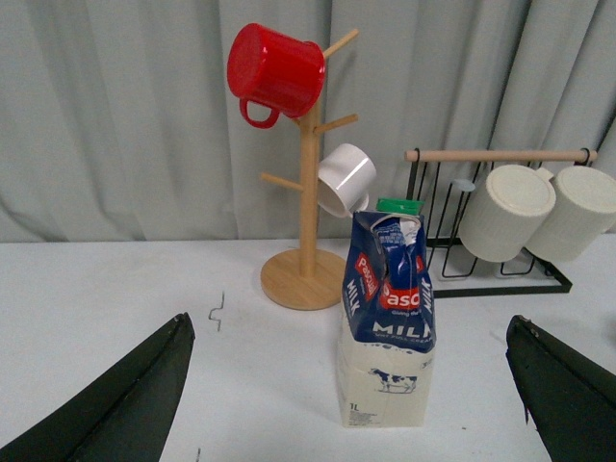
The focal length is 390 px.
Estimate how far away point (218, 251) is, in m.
0.585
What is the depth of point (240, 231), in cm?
59.4
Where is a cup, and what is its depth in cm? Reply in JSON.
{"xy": [274, 69], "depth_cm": 32.9}
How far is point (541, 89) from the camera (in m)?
0.484
